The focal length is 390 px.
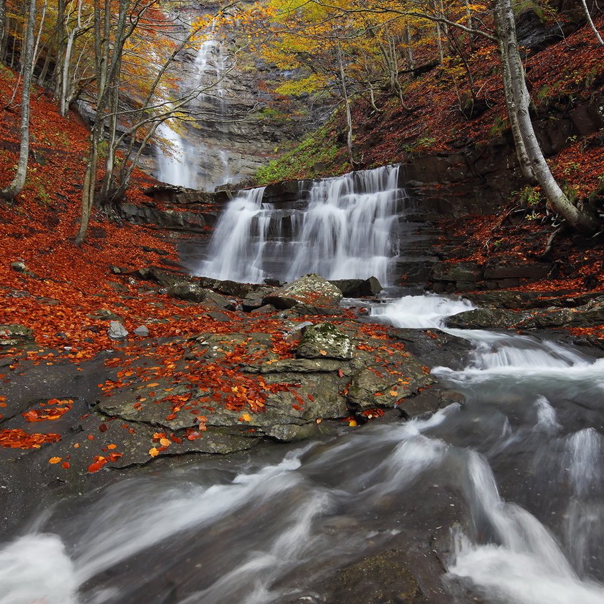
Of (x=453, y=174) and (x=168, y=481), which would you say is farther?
(x=453, y=174)

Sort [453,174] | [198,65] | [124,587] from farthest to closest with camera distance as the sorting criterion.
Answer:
1. [198,65]
2. [453,174]
3. [124,587]

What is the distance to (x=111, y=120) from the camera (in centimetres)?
1300

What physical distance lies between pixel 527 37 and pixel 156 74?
2004 cm

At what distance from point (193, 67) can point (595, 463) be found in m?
40.7

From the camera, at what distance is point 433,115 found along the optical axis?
17.6 metres

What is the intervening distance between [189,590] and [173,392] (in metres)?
2.25

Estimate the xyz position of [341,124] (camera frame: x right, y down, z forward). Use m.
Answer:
(2.56, -11.25, 24.88)

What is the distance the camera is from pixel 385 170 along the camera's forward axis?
15713mm

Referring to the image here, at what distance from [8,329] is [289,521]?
15.9 feet

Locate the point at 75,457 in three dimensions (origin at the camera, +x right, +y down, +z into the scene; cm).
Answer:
(-207, 143, 362)

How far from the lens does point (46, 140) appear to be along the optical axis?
53.2ft

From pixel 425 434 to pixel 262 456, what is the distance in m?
1.95

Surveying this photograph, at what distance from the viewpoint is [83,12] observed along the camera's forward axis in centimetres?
2001

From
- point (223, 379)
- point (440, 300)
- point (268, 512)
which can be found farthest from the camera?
point (440, 300)

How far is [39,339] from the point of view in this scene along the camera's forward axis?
18.7 ft

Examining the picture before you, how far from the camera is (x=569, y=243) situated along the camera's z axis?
9479mm

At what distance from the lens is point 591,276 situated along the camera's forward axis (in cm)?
858

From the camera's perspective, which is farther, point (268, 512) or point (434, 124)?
point (434, 124)

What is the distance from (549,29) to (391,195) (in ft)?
31.2

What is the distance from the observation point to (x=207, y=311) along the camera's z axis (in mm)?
8530

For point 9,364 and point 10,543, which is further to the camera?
point 9,364

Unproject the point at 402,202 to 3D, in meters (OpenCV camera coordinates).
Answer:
(3.76, -3.69, 14.40)
